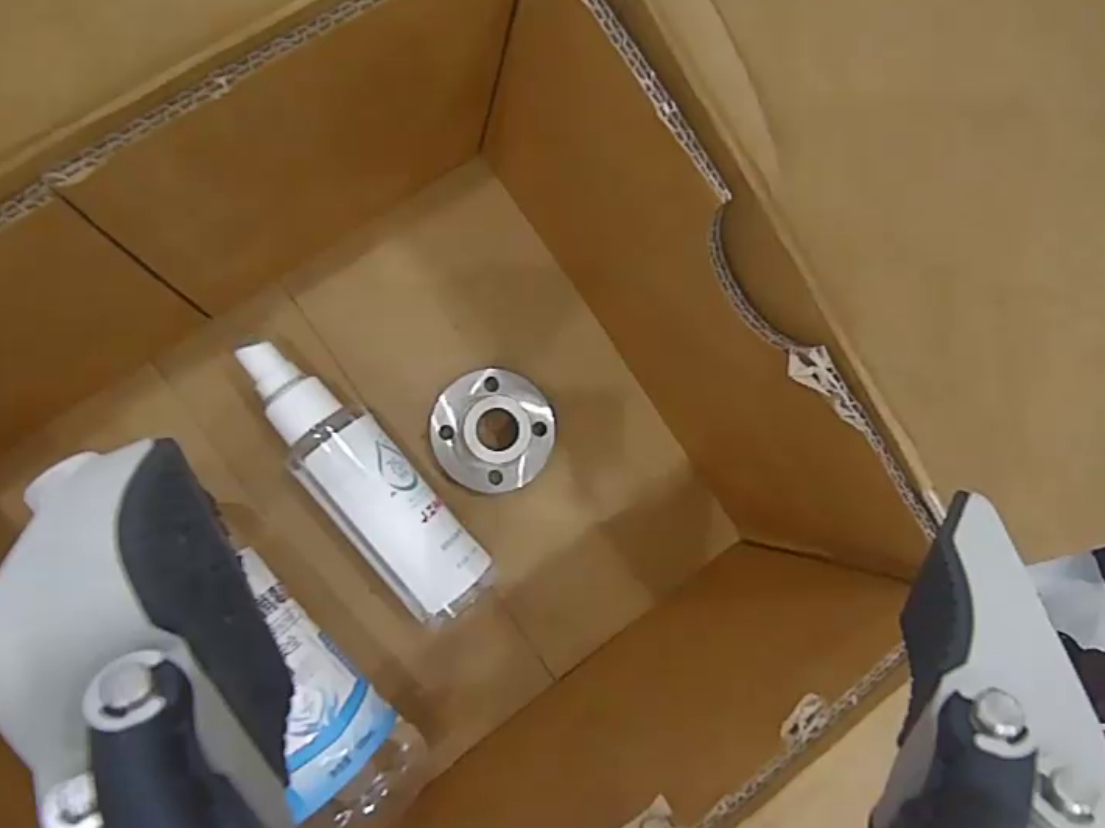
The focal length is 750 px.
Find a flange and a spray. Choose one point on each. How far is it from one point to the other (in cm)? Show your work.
Flange: at (494, 428), depth ≈ 33.5 cm
Spray: at (375, 508), depth ≈ 29.8 cm
Gap in the image plane ≈ 5.5 cm
Depth gap = 33.5 - 29.8 = 3.7 cm
Total distance = sqrt(gap in the image plane^2 + depth gap^2) = sqrt(5.5^2 + 3.7^2) = 6.6 cm
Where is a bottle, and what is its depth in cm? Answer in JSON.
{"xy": [336, 724], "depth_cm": 27.0}
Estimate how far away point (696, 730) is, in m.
0.247
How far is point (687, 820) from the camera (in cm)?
21.4
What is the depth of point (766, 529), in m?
0.337
